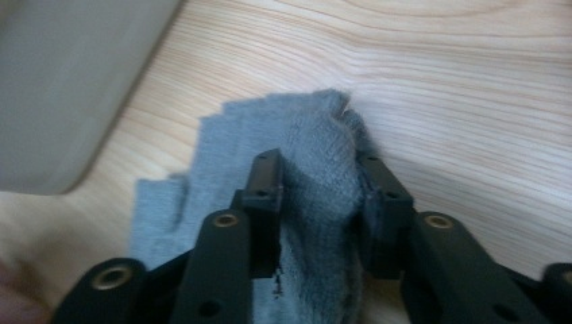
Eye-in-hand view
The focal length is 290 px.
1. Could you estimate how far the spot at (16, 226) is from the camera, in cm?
19.5 centimetres
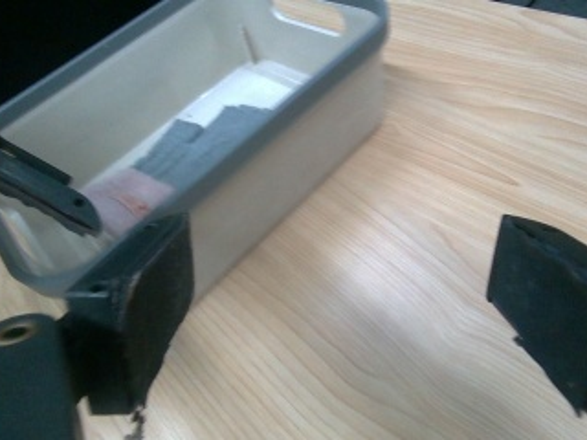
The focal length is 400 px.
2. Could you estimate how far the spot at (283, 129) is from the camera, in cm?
22.2 centimetres
